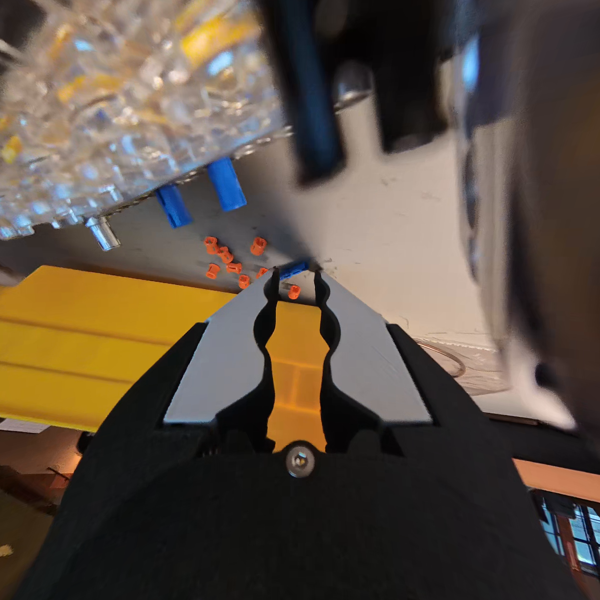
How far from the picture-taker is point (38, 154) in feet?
0.12

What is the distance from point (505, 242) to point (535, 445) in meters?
0.47

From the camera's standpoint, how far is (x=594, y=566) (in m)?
3.34

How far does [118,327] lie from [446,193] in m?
0.19

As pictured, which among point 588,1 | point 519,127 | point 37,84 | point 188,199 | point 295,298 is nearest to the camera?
point 37,84

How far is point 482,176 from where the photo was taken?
3.40 inches

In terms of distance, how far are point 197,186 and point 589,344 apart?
19.8 cm

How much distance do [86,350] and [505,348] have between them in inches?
11.48

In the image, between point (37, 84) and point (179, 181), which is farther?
point (179, 181)

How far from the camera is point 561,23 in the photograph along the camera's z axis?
0.06m

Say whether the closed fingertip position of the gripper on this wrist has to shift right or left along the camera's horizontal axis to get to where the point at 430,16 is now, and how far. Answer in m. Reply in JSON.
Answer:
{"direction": "right", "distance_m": 0.030}

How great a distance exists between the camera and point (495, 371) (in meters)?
0.24

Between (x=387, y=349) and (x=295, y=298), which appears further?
(x=295, y=298)

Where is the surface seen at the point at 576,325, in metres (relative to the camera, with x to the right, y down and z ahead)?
(0.119, 0.011, 0.108)

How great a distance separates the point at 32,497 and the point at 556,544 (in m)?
6.15

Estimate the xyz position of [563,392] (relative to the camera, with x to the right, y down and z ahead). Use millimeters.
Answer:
(166, 58, 159)

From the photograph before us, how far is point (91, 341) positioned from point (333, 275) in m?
0.15

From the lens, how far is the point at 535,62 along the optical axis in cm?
6.1

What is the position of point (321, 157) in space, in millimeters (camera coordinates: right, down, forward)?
(8, -52, 92)

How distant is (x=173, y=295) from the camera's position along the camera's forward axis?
18.5 cm

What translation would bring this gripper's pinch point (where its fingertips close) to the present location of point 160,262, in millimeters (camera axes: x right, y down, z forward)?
(-102, -13, 30)

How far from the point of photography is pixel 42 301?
17.2cm

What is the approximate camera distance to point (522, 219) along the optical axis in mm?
97

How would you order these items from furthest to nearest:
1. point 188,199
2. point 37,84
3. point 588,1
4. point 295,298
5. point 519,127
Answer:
point 295,298 > point 188,199 > point 519,127 > point 588,1 > point 37,84

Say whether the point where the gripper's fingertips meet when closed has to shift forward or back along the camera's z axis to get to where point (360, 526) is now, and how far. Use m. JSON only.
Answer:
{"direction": "back", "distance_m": 0.109}

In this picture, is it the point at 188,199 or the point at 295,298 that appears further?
the point at 295,298

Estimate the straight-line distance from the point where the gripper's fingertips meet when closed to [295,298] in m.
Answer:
0.03
